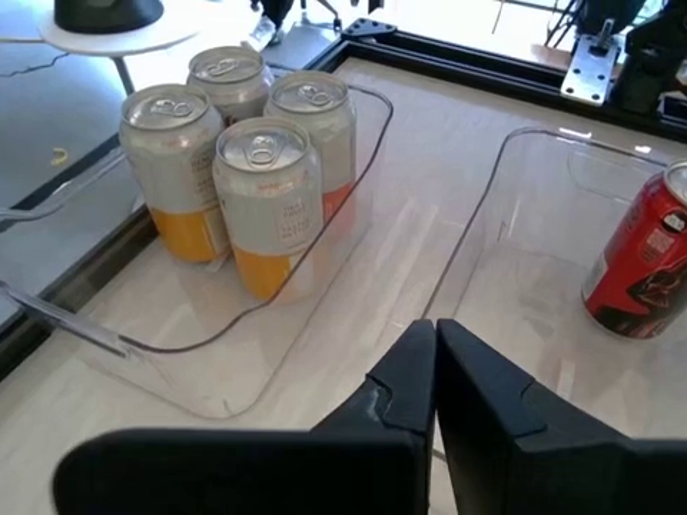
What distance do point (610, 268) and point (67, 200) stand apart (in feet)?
1.438

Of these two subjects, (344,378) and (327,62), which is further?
(327,62)

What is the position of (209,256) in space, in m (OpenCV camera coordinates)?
(-0.103, 0.000, 0.369)

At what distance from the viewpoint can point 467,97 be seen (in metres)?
0.566

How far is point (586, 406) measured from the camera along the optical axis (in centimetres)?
30.0

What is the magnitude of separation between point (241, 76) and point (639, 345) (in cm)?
35.3

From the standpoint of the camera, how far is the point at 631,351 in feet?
1.072

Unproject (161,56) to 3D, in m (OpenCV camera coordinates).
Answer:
(-0.454, -0.503, 1.194)

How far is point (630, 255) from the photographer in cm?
28.8

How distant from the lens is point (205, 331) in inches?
13.48

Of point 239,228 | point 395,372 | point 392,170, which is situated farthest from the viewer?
point 392,170

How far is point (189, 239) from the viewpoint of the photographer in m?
0.353

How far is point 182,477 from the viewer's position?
0.117ft

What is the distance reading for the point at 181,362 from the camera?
32.6cm

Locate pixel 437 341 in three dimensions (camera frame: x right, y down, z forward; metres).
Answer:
(0.019, 0.017, 0.091)

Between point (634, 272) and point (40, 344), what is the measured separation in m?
0.408

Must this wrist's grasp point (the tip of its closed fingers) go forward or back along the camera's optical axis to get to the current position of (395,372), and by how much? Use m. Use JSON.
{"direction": "back", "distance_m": 0.033}

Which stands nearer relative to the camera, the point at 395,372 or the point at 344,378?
the point at 395,372

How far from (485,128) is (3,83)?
2.573 meters

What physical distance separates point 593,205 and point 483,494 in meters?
0.353

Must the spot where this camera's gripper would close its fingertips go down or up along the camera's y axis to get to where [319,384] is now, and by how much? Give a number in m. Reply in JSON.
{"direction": "down", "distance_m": 0.065}

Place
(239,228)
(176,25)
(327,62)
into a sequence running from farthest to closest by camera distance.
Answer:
1. (176,25)
2. (327,62)
3. (239,228)

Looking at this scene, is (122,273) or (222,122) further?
(122,273)

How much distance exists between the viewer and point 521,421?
0.059 meters

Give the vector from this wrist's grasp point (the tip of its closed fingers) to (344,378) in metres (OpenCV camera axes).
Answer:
(-0.017, 0.062, 0.209)

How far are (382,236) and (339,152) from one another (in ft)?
0.341

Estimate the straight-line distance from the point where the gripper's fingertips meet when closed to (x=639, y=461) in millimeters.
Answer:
77
